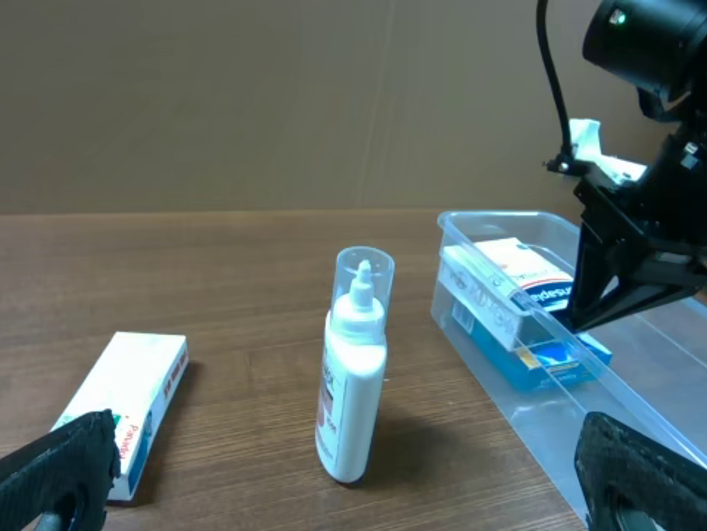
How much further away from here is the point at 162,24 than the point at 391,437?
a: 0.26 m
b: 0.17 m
b
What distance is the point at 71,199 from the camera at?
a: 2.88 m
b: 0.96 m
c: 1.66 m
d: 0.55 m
d
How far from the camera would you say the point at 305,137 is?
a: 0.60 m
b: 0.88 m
a
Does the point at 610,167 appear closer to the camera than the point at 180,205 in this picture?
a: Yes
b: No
a
